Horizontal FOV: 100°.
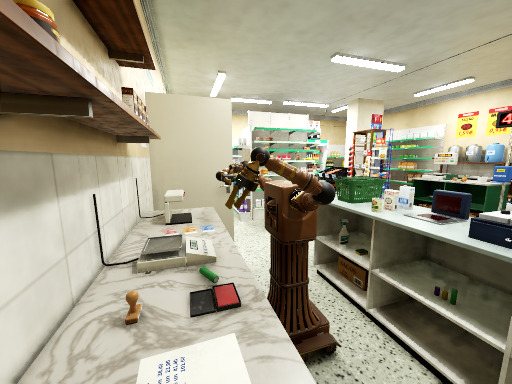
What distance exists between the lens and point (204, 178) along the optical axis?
2.443m

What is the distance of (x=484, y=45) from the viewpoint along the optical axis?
10.531ft

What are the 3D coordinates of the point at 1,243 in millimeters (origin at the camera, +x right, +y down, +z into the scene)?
(-493, 100, 418)

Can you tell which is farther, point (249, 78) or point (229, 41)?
point (249, 78)

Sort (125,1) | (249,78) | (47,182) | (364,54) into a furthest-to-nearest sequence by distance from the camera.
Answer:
1. (249,78)
2. (364,54)
3. (125,1)
4. (47,182)

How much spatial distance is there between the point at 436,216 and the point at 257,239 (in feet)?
8.169

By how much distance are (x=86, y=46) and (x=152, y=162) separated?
147.7cm

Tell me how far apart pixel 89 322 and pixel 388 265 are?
1.965 m

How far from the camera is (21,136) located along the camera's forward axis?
0.484 meters

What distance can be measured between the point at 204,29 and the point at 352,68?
109.42 inches

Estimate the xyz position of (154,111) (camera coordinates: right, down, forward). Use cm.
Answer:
(-102.4, -81.2, 218.1)

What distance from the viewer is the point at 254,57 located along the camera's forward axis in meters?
3.600

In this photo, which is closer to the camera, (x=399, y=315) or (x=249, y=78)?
(x=399, y=315)

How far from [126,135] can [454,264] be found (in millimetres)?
2482

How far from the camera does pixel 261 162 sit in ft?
2.511

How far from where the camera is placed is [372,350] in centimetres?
151.6

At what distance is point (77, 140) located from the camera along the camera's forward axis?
2.415 ft

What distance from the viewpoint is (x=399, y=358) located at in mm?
1454

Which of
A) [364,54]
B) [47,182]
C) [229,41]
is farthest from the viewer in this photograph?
[364,54]

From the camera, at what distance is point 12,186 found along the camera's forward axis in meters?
0.452

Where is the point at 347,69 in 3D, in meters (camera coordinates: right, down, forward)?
(1.735, -2.323, 4.098)

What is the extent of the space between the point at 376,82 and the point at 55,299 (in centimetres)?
596.8

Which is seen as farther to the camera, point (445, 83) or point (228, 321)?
point (445, 83)
